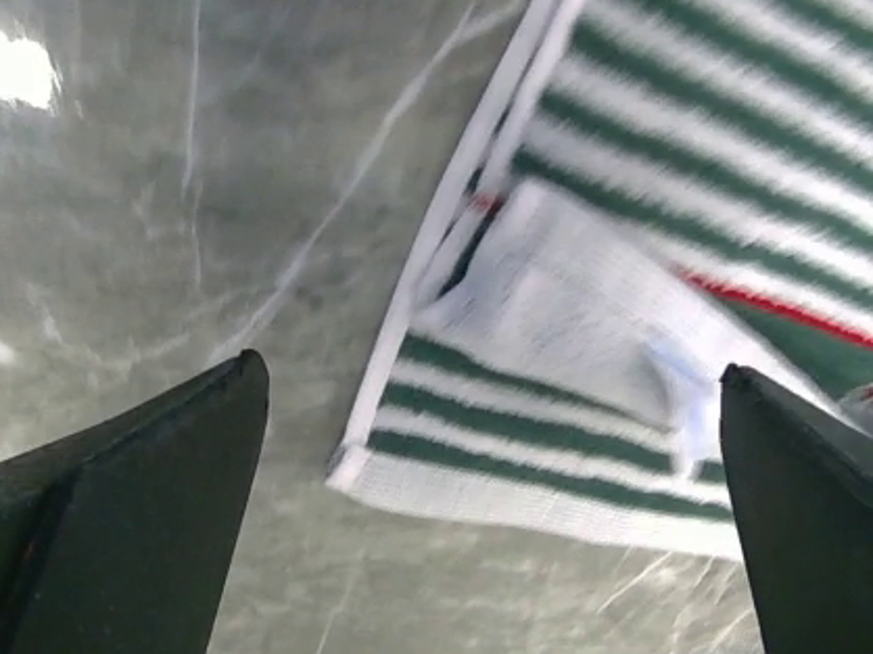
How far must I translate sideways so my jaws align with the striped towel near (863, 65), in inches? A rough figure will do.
Close to 4 in right.
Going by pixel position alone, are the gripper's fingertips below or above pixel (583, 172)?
The gripper's fingertips appear below pixel (583, 172) in the image.
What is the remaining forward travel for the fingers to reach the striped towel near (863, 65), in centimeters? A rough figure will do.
11 cm in the pointing direction.
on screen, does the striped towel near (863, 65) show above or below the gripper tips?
In the image, the striped towel near (863, 65) is above the gripper tips.
